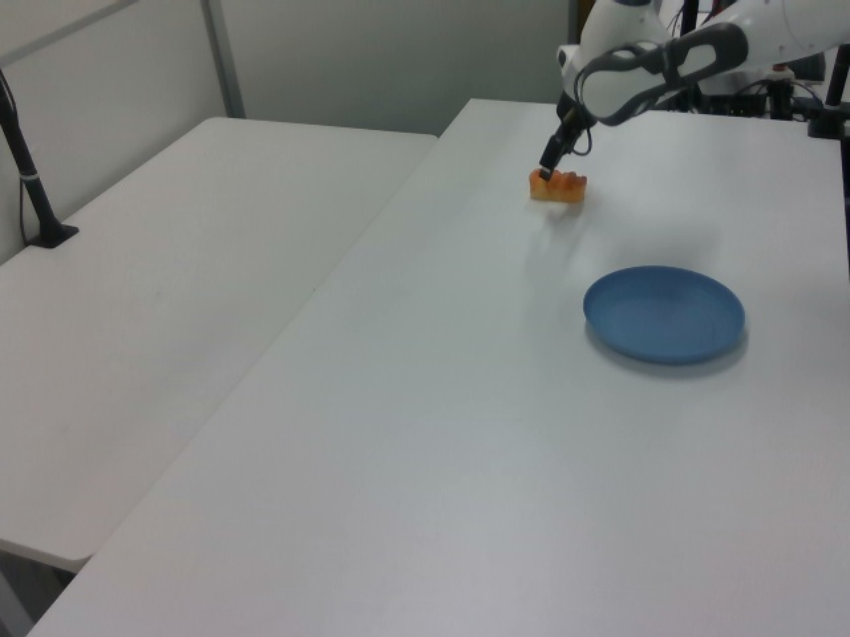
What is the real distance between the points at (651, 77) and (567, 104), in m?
0.249
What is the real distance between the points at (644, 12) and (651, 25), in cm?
2.1
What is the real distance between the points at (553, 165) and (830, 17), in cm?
51.8
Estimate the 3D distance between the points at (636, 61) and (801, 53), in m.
0.207
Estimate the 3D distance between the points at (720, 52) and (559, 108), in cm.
36.5
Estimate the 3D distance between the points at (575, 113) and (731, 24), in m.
0.351
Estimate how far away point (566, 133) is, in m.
1.377
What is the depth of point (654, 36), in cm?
118.8
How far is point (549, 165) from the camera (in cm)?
139.4
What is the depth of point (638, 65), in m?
1.112
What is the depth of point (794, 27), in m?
0.979
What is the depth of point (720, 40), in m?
1.025
